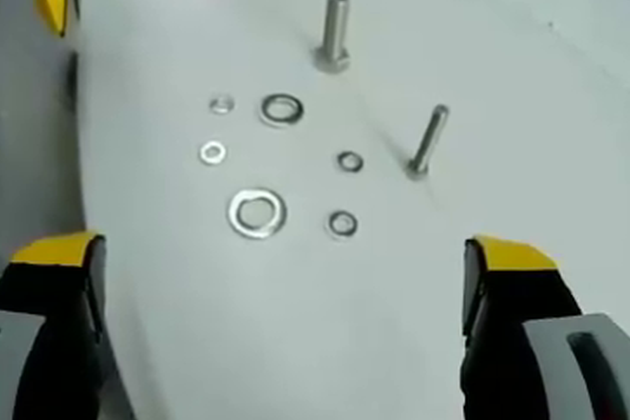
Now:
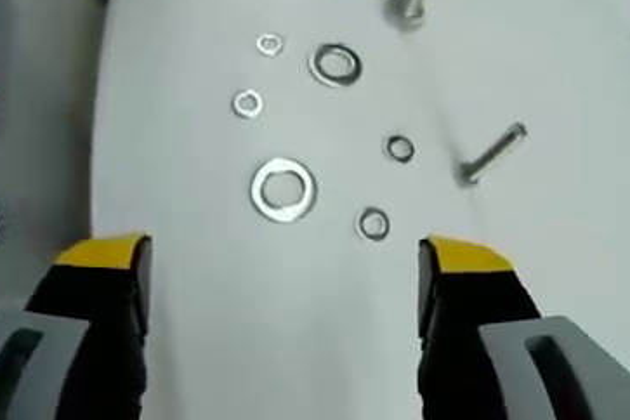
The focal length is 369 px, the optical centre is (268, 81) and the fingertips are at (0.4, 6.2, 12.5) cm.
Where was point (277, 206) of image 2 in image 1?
[254, 227]
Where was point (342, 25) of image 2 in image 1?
[280, 77]
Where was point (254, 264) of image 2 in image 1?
[244, 277]
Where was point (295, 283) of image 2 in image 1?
[281, 285]
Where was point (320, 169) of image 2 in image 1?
[285, 191]
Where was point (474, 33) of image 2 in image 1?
[396, 60]
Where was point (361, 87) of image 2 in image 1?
[306, 122]
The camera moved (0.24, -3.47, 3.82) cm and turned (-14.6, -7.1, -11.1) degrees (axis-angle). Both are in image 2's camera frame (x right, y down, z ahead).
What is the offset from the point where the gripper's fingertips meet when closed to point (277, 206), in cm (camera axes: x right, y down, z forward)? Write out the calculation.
In image 1: (254, 227)
Lens distortion: small
With the camera's turn undone = (254, 227) rotated by (14.6, 7.1, 11.1) degrees = (282, 126)
Parallax in y = 126 − 206 = -80 px
Pixels from centre = 126 − 81 = 45 px
Depth = (focal length × move down − pixels from centre × move ahead) ÷ parallax = (369 × (-3.47) − 45 × 3.82) ÷ (-80) = (-1280.43 − 171.9) ÷ (-80) = -1452.33 ÷ (-80) = 18.2 cm
Right of the camera ≈ 0.4 cm
Down from the camera ≈ 6.4 cm
From the fingertips = (right, down, depth) − fingertips = (0.4, 6.4, 18.2) − (0.4, 6.2, 12.5) = (0.0, 0.2, 5.7) cm
Between the fingers? no
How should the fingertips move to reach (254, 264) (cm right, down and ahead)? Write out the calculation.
In image 1: (244, 277)
Lens distortion: large, but it has little effect on this depth
With the camera's turn undone = (244, 277) rotated by (14.6, 7.1, 11.1) degrees = (265, 165)
Parallax in y = 165 − 264 = -99 px
Pixels from centre = 165 − 81 = 84 px
Depth = (focal length × move down − pixels from centre × move ahead) ÷ parallax = (369 × (-3.47) − 84 × 3.82) ÷ (-99) = (-1280.43 − 320.88) ÷ (-99) = -1601.31 ÷ (-99) = 16.2 cm
Right of the camera ≈ -0.7 cm
Down from the camera ≈ 8.8 cm
From the fingertips = (right, down, depth) − fingertips = (-0.7, 8.8, 16.2) − (0.4, 6.2, 12.5) = (-1.1, 2.6, 3.7) cm
Between the fingers? no
